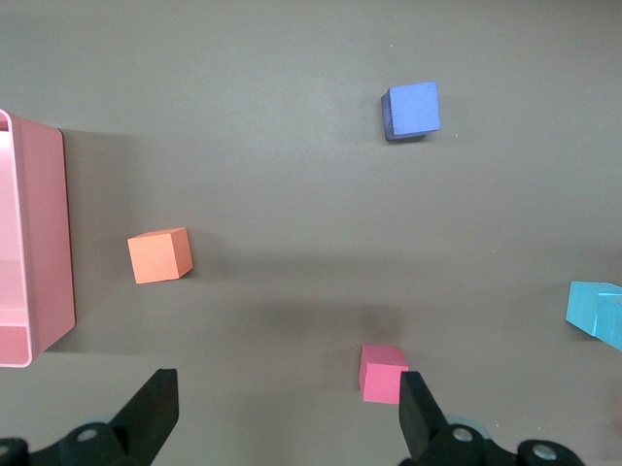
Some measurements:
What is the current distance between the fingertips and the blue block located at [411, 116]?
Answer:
39.7 cm
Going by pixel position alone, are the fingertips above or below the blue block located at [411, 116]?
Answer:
below
